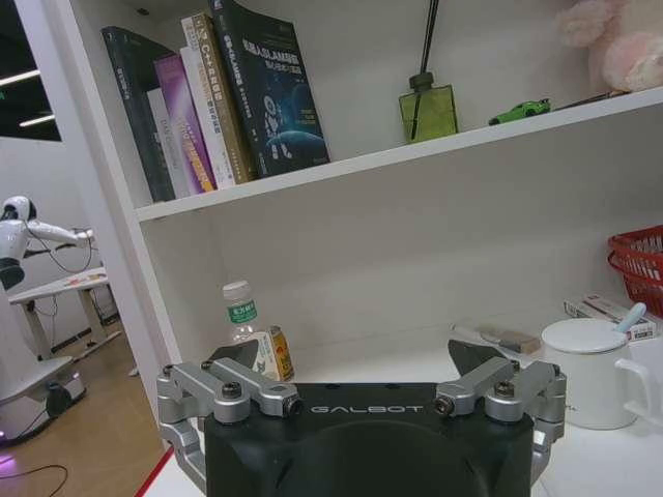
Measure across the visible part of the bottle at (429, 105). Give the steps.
Physical size ≈ 8.7 cm
Opposite edges: (400, 110), (454, 101)
Size in pixels = √((454 - 400)² + (110 - 101)²) = 55 px
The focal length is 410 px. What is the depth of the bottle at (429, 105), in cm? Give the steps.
Depth = focal length × physical size / size in pixels = 410 × 8.7 / 55 = 64.9 cm
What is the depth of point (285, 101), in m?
0.637
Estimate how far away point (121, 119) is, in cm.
56.7
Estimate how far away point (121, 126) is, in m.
0.564
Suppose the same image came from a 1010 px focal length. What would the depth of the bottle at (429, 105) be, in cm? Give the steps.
Depth = focal length × physical size / size in pixels = 1010 × 8.7 / 55 = 159.8 cm
